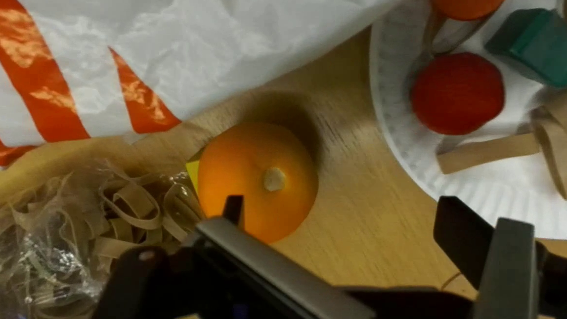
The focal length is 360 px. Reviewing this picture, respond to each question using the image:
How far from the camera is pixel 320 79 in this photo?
0.23m

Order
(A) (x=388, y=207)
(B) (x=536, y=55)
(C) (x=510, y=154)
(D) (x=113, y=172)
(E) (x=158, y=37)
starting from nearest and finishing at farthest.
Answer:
(E) (x=158, y=37)
(B) (x=536, y=55)
(C) (x=510, y=154)
(D) (x=113, y=172)
(A) (x=388, y=207)

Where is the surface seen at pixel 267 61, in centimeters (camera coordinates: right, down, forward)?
(-0.6, -3.5, 12.7)

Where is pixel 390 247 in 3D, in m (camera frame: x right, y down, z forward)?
(0.078, 0.064, 0.265)

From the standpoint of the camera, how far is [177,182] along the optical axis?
0.895ft

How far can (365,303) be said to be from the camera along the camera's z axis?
0.09m

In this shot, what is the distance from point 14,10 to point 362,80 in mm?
177

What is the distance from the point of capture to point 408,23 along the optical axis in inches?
8.01

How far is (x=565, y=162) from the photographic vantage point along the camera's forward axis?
0.20m

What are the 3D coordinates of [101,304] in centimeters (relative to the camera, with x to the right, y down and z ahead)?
(-4.2, 3.3, 8.1)

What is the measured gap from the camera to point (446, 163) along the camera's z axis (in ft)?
0.72

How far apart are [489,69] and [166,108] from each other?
158 millimetres

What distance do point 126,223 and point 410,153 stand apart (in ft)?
0.66

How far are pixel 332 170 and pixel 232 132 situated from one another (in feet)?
0.27

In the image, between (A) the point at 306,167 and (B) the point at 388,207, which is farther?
(B) the point at 388,207

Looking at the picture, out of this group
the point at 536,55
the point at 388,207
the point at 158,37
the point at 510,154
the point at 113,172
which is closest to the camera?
the point at 158,37

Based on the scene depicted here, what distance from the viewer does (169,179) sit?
0.27 m

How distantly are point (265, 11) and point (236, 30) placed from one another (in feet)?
0.04

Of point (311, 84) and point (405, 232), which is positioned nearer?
point (311, 84)

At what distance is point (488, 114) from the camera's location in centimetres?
18.2

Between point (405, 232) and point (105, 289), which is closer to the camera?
point (105, 289)

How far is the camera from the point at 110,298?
0.08m

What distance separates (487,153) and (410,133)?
0.04 metres
